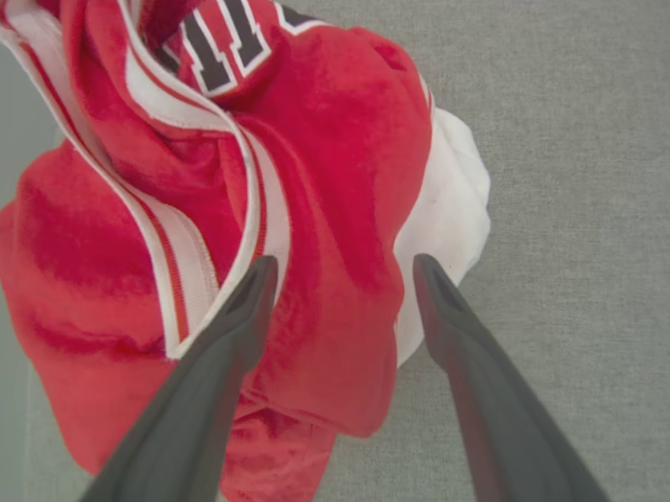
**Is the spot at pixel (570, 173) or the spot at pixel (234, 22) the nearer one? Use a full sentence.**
Comparing the spot at pixel (570, 173) and the spot at pixel (234, 22), the smaller distance from the camera belongs to the spot at pixel (234, 22).

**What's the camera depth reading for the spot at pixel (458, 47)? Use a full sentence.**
The range from the camera to the spot at pixel (458, 47) is 17.5 cm.

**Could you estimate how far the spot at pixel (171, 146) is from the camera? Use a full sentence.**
The spot at pixel (171, 146) lies at roughly 12.8 cm from the camera.

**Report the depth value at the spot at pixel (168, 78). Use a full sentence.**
The camera is separated from the spot at pixel (168, 78) by 10.8 cm.

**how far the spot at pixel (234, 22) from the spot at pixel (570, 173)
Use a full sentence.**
The actual distance between the spot at pixel (234, 22) and the spot at pixel (570, 173) is close to 16.0 cm.

